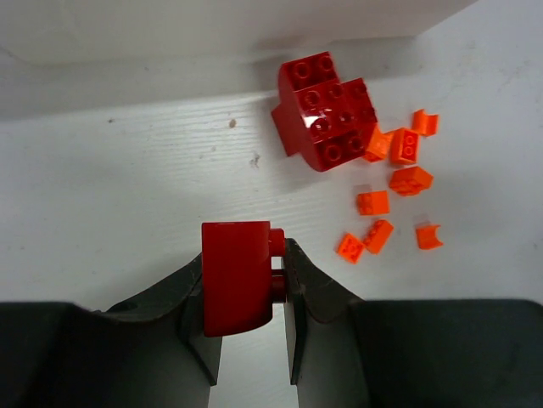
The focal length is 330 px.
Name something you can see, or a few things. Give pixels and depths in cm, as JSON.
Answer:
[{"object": "red brick", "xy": [236, 280], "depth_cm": 10.2}]

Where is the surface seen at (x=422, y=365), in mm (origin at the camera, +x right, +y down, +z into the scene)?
(14, 14, 30)

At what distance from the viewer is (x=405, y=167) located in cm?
24.9

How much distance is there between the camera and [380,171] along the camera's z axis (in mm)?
242

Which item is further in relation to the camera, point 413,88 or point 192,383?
point 413,88

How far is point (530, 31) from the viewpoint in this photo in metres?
0.302

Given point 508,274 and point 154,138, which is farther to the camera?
point 508,274

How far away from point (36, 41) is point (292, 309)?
0.166 metres

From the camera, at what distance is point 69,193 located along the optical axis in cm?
17.7

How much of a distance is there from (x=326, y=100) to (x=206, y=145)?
7.6 cm

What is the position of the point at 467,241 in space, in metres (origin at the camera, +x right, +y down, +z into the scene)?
(0.158, 0.027, 0.267)

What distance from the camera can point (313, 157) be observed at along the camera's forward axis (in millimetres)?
187

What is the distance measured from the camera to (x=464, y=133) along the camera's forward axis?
0.889ft

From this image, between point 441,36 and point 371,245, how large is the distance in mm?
183

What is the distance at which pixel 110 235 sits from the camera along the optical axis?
0.183m

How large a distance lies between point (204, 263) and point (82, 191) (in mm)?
117

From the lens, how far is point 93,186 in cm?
18.1

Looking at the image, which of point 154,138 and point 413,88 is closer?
point 154,138
